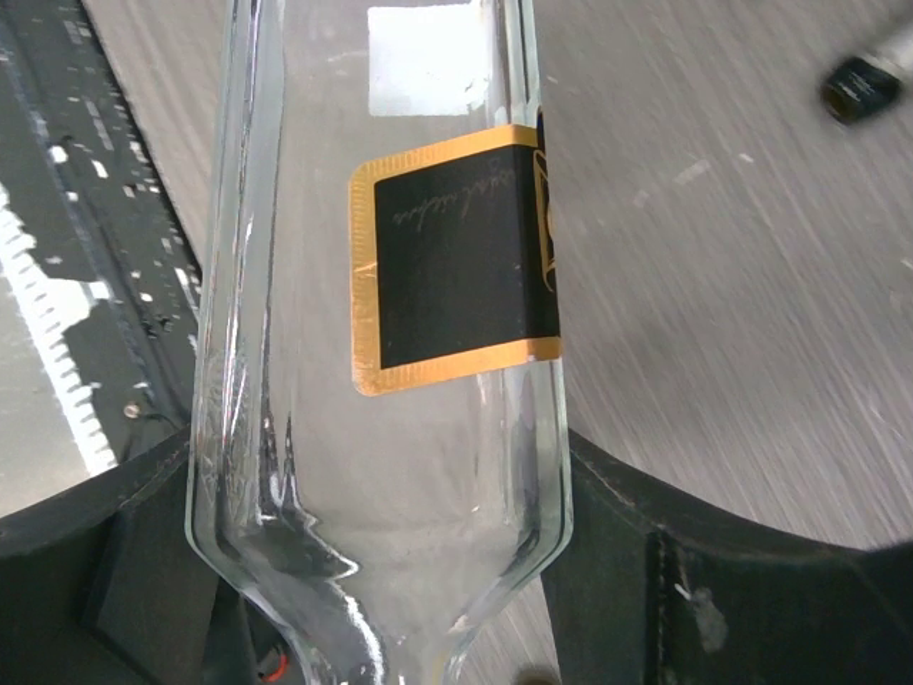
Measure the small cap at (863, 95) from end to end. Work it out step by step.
Physical span ≈ 2.5 cm
Edge pixels: (836, 69), (880, 112)
Span in the image = √((880 − 836)² + (112 − 69)²) = 62 px
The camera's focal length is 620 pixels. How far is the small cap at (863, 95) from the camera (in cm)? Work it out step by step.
Distance from the camera = focal length × physical span / span in the image = 620 × 2.5 / 62 = 25.0 cm
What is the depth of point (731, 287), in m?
0.303
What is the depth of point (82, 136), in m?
0.392
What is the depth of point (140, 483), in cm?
9.9
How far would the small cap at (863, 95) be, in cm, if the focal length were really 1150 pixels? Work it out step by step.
Distance from the camera = focal length × physical span / span in the image = 1150 × 2.5 / 62 = 46.4 cm
